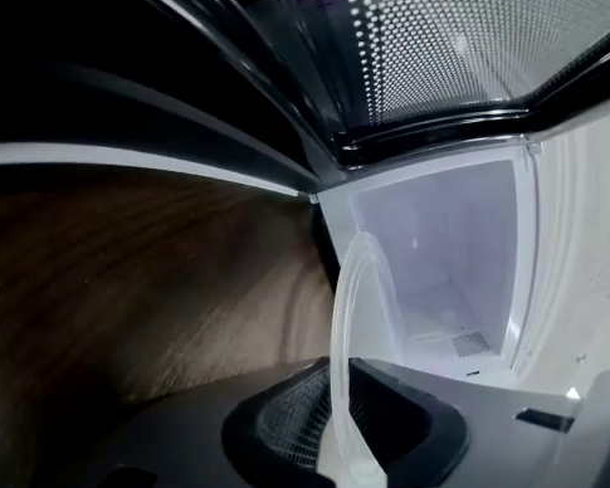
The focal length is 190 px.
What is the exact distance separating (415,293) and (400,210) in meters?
0.210

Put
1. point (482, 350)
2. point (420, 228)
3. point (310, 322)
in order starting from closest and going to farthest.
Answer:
point (310, 322)
point (482, 350)
point (420, 228)

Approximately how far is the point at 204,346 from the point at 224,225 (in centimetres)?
5.7

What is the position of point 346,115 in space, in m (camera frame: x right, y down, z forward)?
(0.018, -0.063, 0.083)

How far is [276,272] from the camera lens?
0.430 feet

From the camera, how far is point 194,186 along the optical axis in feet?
0.273

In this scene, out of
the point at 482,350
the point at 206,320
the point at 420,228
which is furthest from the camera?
the point at 420,228

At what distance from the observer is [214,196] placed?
0.093 meters

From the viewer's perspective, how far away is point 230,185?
106 millimetres

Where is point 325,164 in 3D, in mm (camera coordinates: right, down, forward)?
(11, -48, 111)

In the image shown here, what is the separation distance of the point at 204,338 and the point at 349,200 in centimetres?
16.4

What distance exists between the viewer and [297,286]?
154 mm

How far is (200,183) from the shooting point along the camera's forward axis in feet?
0.286

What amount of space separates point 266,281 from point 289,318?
0.116ft

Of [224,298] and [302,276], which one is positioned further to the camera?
[302,276]

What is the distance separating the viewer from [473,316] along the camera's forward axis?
0.257 meters

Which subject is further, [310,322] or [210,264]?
[310,322]

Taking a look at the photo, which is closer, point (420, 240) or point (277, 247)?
point (277, 247)

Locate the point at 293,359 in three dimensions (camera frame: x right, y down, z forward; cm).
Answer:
(-1.0, 8.0, 11.9)

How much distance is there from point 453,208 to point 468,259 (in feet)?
0.372

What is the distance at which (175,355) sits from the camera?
0.184ft

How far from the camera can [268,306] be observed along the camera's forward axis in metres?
0.114

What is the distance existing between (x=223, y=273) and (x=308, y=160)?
7.1cm
